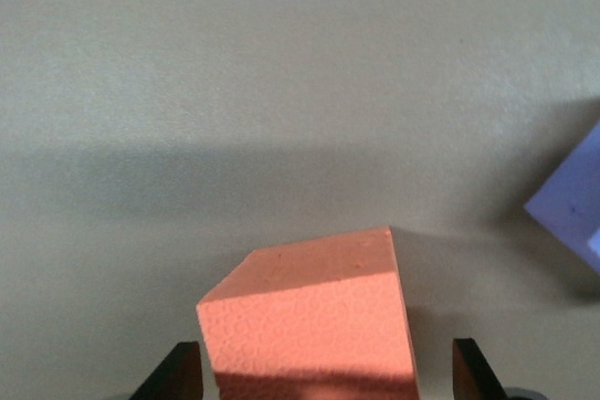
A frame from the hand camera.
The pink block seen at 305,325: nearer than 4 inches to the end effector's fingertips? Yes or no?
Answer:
Yes
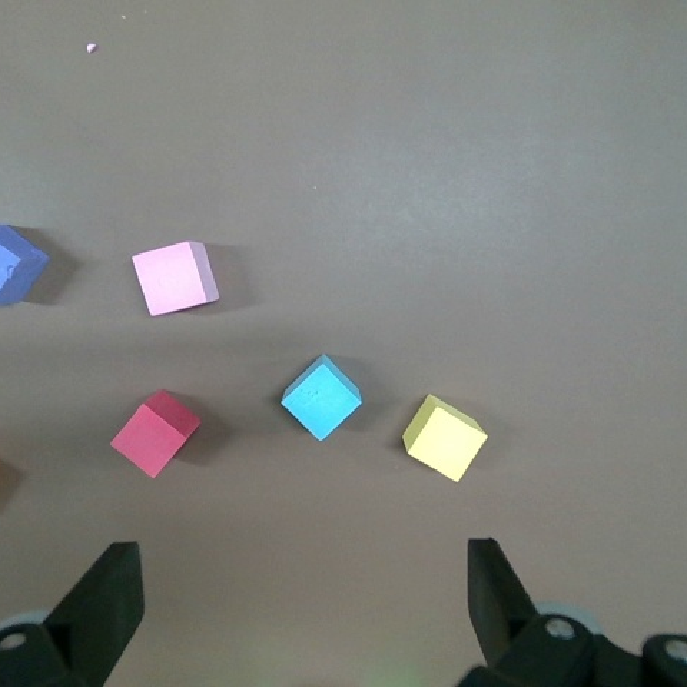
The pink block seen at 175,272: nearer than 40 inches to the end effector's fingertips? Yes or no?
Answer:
Yes
